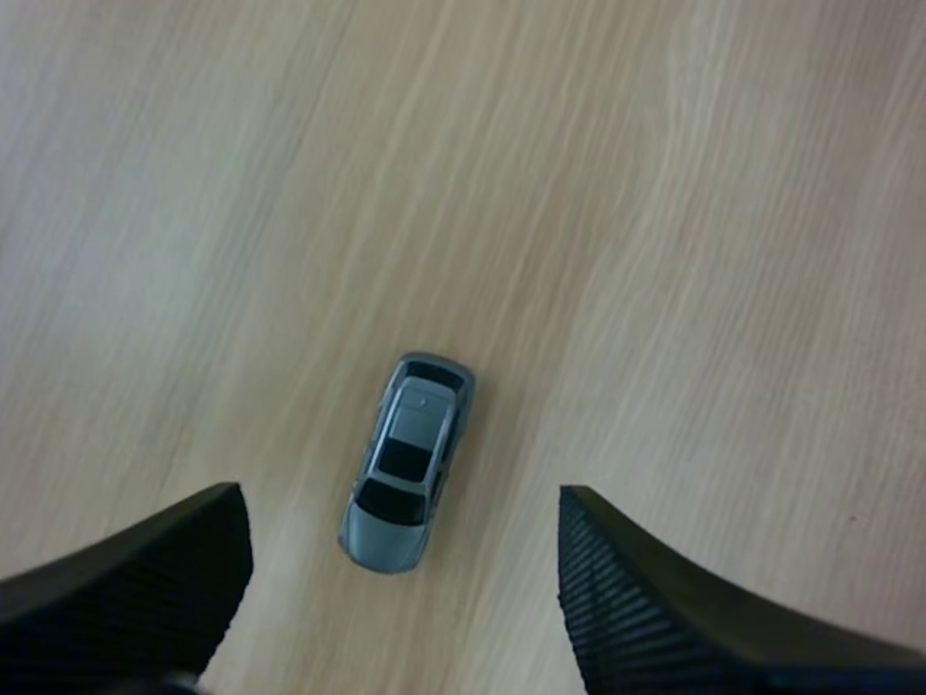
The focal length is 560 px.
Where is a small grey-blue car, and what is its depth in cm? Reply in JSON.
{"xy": [405, 456], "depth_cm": 16.3}
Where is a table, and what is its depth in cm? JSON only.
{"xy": [651, 217], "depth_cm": 19.2}
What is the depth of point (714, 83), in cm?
19.5
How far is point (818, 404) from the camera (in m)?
0.196
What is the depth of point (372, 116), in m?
0.185
